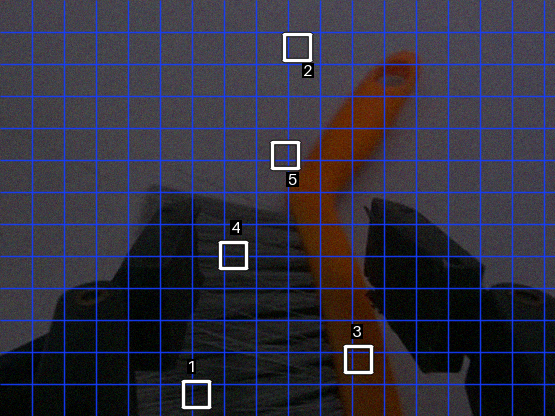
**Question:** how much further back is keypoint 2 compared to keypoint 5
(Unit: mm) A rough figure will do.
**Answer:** 48 mm

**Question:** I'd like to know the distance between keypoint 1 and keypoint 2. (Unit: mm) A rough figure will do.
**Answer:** 197 mm

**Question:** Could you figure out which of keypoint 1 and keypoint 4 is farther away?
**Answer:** keypoint 4

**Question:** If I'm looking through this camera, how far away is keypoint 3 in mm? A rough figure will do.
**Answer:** 103 mm

